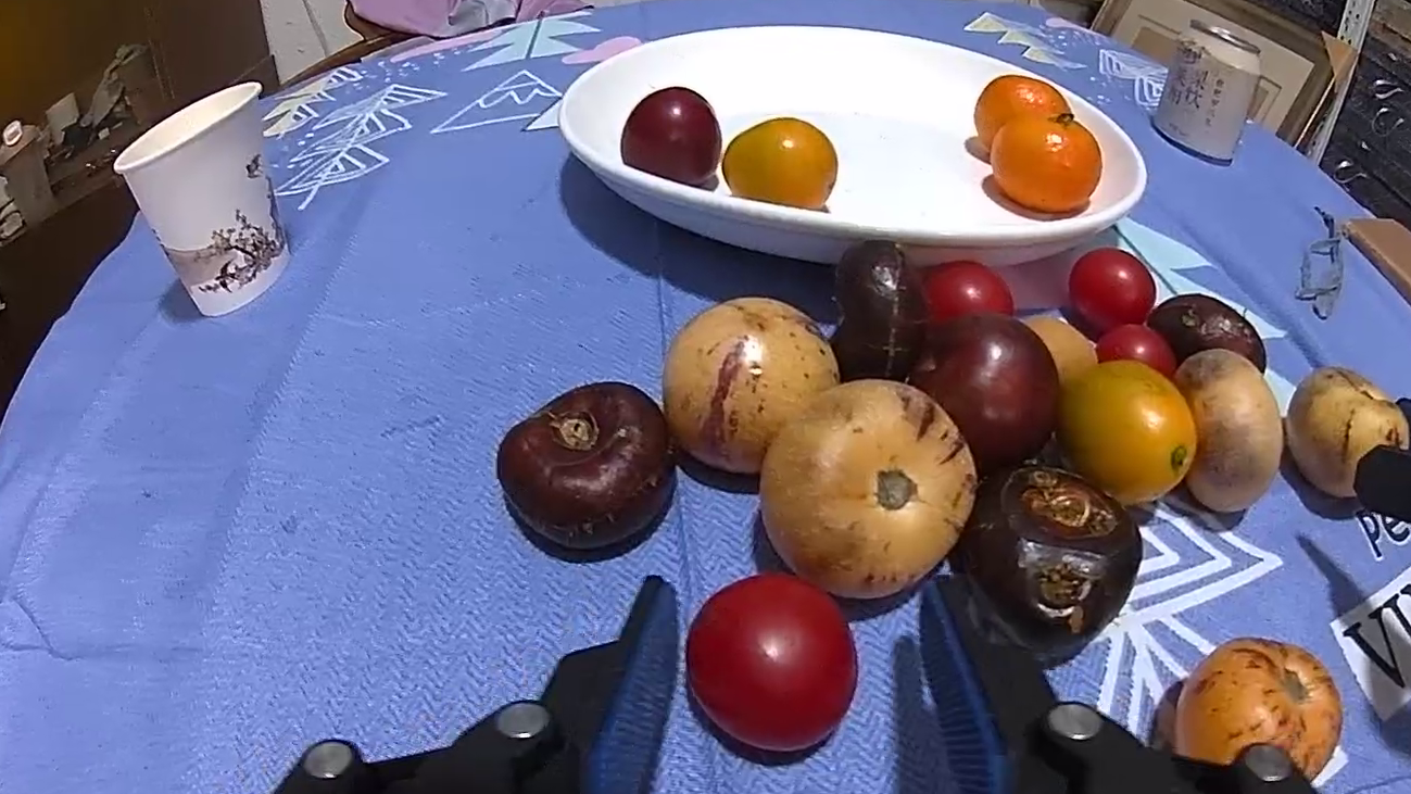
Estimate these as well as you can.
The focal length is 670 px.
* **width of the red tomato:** 3.0 centimetres.
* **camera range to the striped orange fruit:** 9.7 centimetres.
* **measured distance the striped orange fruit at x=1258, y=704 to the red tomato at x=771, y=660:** 9.3 centimetres.
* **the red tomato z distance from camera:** 10.8 centimetres.
